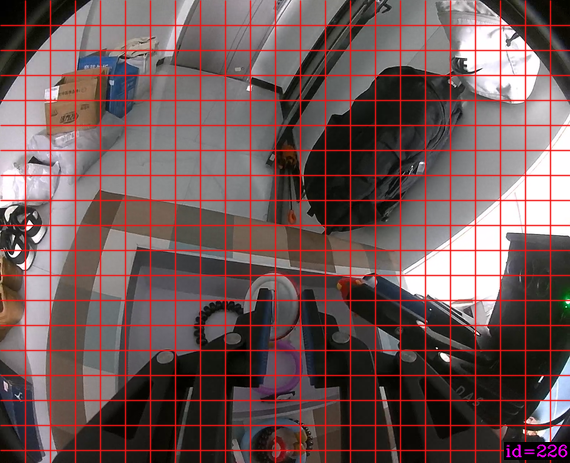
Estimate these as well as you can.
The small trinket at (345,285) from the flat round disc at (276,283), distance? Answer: 1.6 inches
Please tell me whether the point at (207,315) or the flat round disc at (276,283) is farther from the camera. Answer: the point at (207,315)
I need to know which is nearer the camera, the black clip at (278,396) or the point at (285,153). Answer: the black clip at (278,396)
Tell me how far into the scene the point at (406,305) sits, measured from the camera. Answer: 5.3 inches
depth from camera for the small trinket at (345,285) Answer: 5.1 inches
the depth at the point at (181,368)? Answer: 2.5 inches
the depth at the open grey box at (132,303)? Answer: 4.2 inches
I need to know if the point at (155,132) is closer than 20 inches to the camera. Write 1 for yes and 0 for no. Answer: 0
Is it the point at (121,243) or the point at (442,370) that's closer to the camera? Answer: the point at (442,370)
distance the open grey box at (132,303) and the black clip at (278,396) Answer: 4.7 inches
